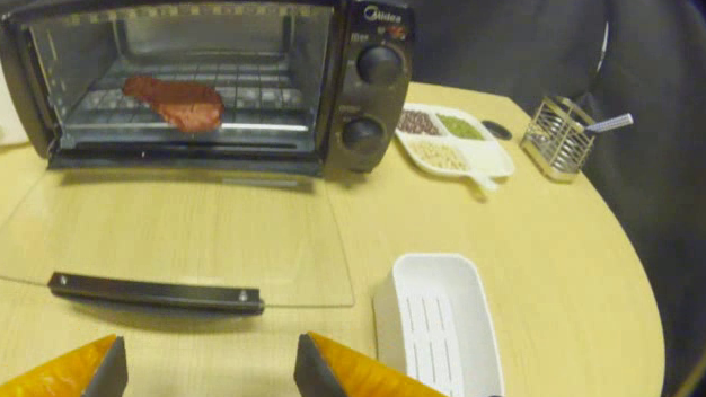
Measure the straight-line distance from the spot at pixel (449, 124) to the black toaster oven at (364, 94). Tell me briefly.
About 9.5 in apart.
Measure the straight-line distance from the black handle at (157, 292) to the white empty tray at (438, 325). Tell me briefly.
About 7.7 in apart.
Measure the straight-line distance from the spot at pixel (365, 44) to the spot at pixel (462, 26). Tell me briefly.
About 21.0 in apart.
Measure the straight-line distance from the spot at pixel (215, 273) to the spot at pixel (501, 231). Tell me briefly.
About 11.2 in apart.
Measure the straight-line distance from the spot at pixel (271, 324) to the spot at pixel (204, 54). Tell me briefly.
About 16.2 in apart.
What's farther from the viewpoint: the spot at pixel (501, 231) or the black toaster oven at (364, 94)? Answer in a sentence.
The spot at pixel (501, 231) is the farther one.
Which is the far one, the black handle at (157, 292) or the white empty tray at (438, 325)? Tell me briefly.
Looks like the white empty tray.
